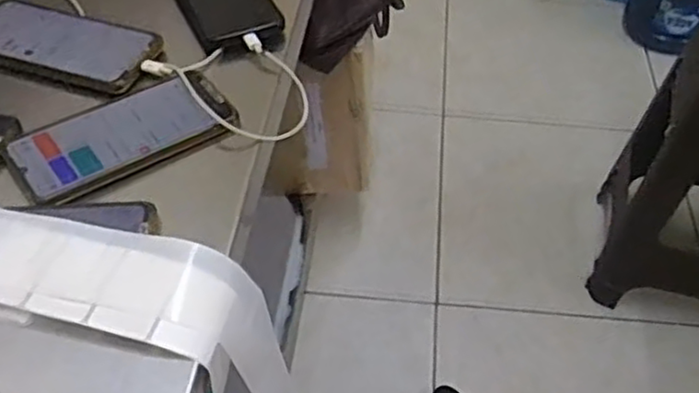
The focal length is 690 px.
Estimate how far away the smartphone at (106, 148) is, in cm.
55.9
